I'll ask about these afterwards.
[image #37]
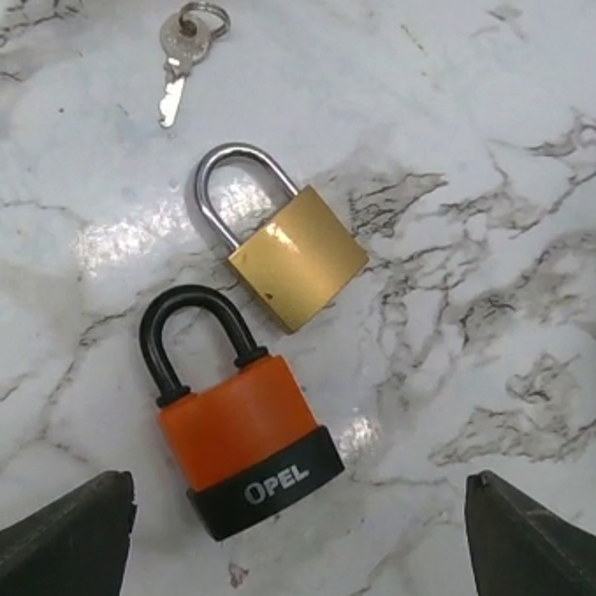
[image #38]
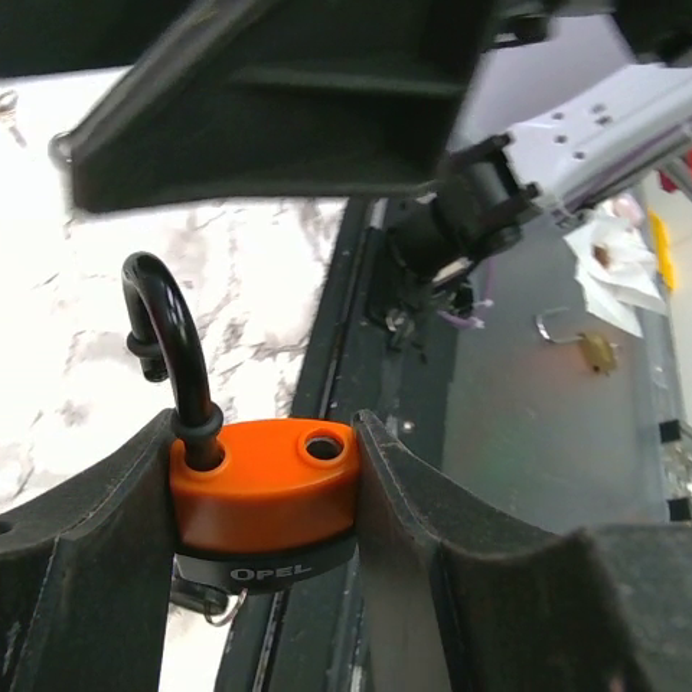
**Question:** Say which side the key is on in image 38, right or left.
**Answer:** left

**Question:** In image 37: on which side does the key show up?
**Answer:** left

